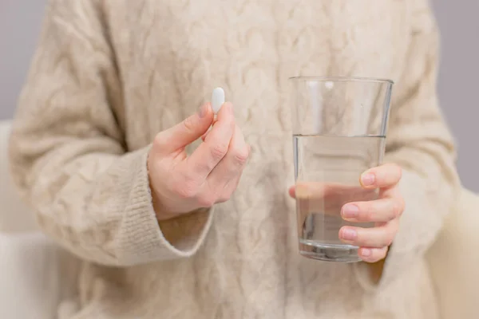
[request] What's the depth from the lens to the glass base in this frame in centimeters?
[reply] ~67.6 centimetres
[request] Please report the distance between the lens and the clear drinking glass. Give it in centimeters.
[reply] ~67.0 centimetres
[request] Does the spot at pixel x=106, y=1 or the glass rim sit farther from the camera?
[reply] The spot at pixel x=106, y=1
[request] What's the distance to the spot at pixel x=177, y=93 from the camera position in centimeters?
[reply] ~76.1 centimetres
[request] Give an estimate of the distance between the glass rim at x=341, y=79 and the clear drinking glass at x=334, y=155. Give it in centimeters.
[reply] ~6.1 centimetres
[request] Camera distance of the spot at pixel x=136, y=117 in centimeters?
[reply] ~79.3 centimetres
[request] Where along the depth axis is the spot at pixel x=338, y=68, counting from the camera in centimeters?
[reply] ~76.2 centimetres
